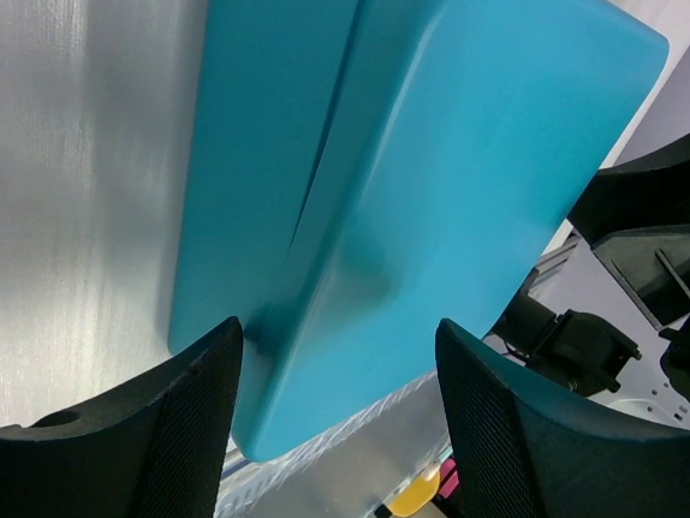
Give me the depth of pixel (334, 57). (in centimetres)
Roughly 10.6 centimetres.
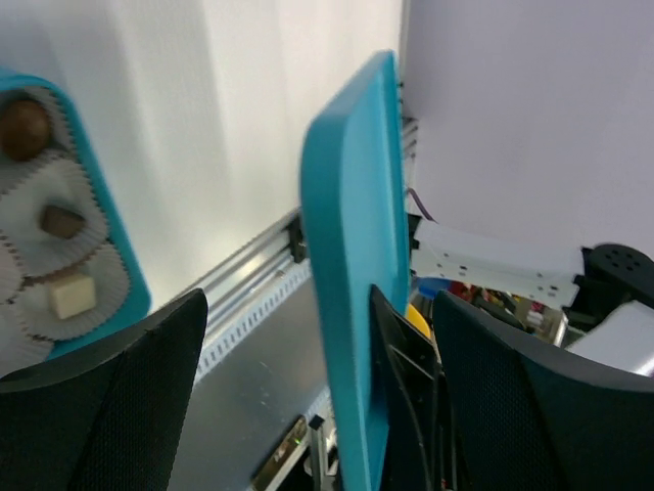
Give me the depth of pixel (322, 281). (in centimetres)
Roughly 12.3 centimetres.
